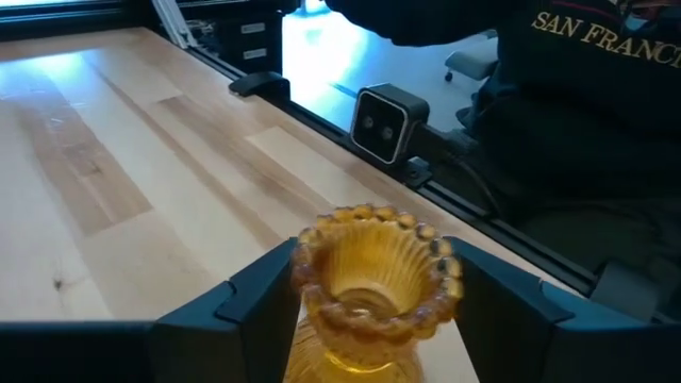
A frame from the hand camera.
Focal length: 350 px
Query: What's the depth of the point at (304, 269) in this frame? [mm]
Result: 79 mm.
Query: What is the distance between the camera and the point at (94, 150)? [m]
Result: 0.257 m.
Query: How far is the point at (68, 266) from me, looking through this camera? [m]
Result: 0.177 m.
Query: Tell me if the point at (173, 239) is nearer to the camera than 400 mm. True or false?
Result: True.
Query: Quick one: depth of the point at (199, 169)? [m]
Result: 0.250 m.
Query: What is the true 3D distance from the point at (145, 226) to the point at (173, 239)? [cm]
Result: 2.2 cm.
